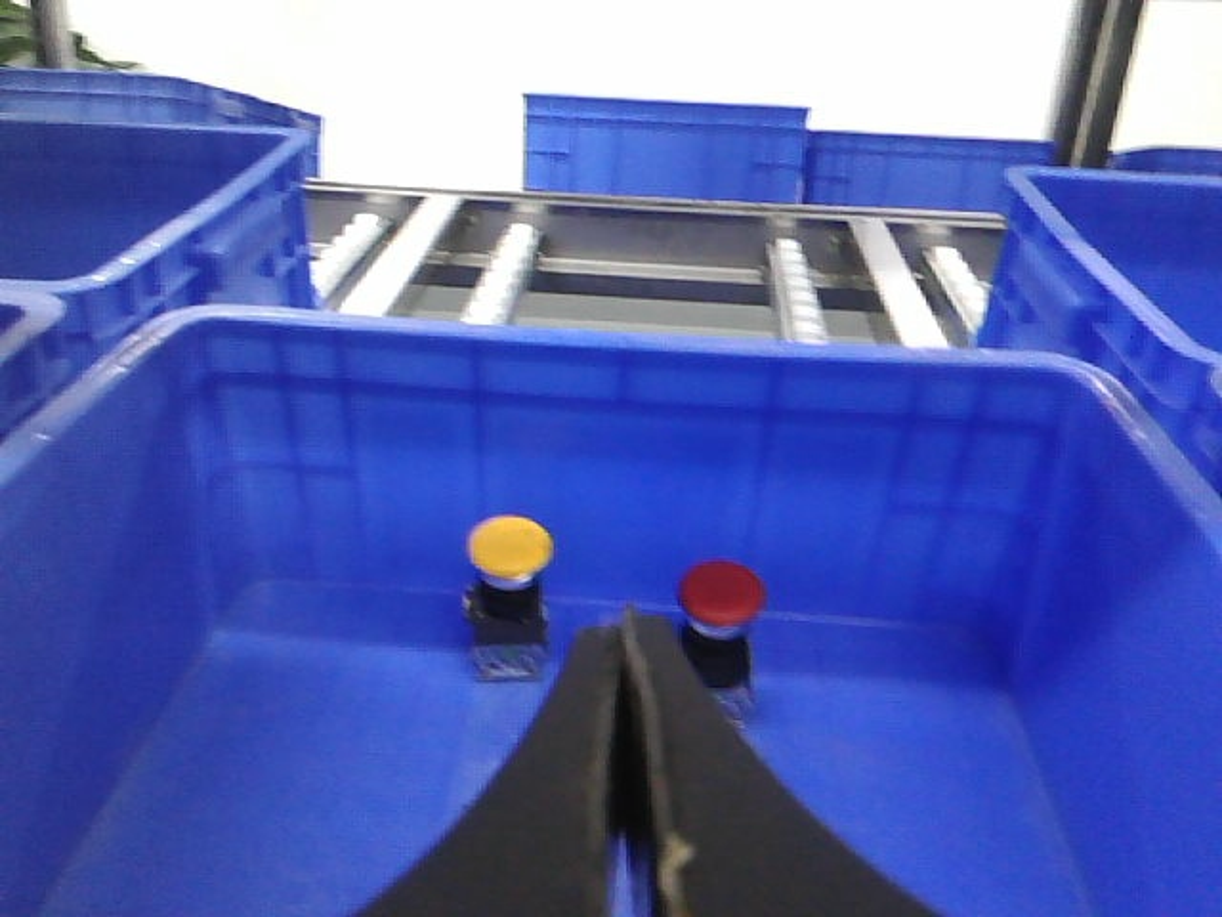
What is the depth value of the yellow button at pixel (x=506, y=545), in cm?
Roughly 41.5 cm.

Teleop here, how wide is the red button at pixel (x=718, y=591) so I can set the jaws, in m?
Roughly 0.036 m.

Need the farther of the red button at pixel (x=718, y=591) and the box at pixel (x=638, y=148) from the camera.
The box.

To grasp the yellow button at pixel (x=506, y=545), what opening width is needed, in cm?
Roughly 3.7 cm.

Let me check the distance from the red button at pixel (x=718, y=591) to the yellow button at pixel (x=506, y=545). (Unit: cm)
Roughly 9.6 cm.

